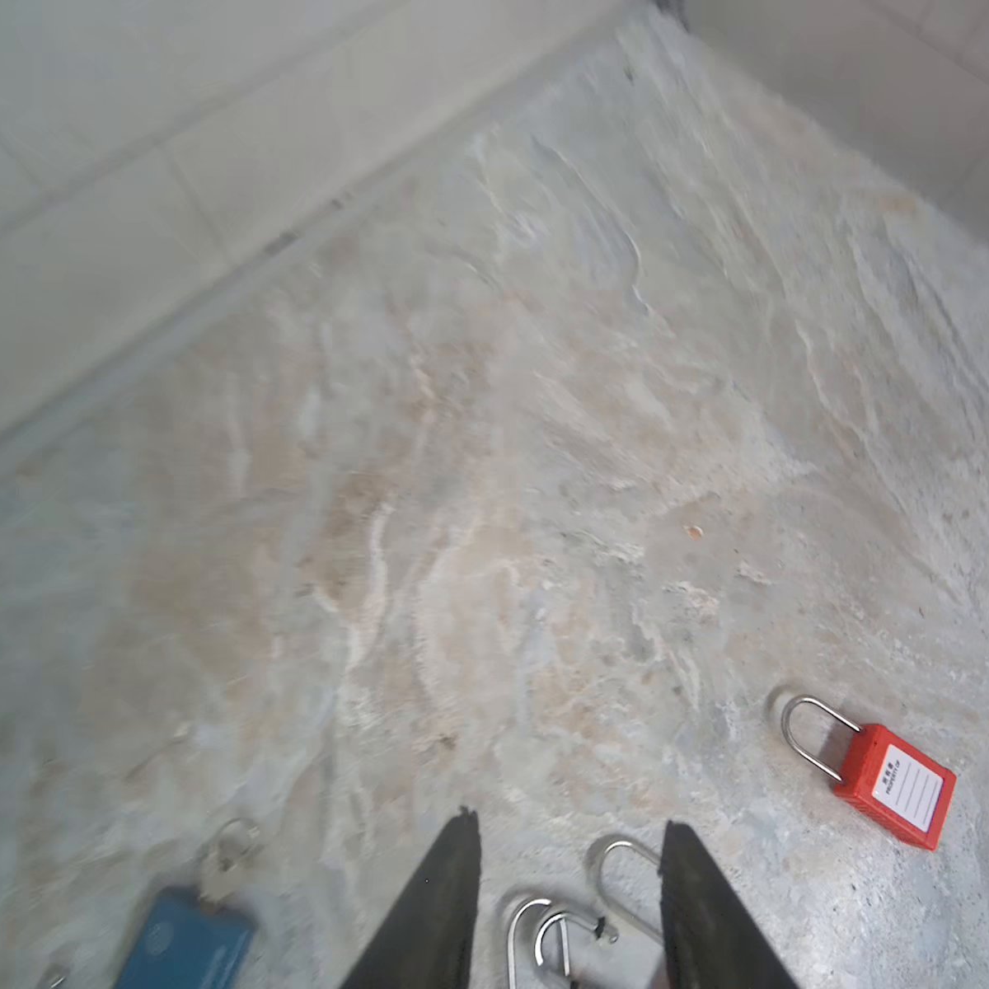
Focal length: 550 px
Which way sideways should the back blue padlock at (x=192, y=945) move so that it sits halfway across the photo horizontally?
Right
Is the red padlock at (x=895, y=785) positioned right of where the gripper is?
Yes
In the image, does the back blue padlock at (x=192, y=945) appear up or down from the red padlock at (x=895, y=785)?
Down
